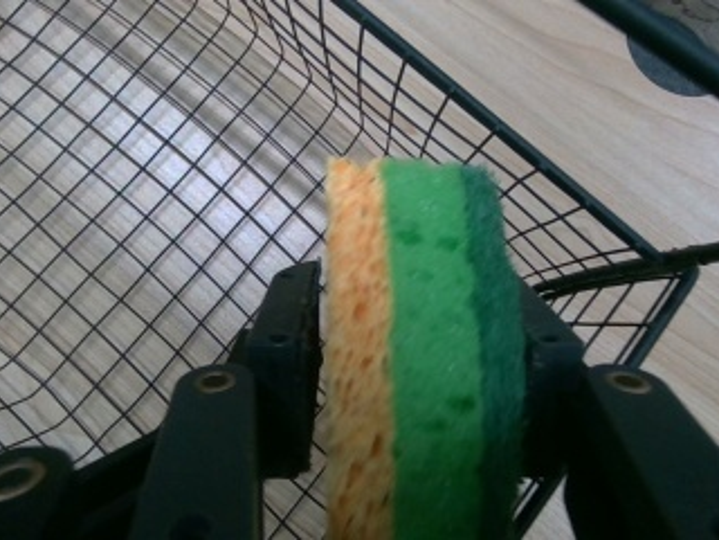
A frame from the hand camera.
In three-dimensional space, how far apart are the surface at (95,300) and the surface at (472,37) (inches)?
7 inches or so.
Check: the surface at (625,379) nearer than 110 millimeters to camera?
Yes
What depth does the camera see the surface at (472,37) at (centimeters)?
19 centimeters from the camera.
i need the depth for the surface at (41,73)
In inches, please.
Roughly 7 inches from the viewpoint.
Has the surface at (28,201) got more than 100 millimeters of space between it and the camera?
Yes
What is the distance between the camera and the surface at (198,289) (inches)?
About 7 inches.
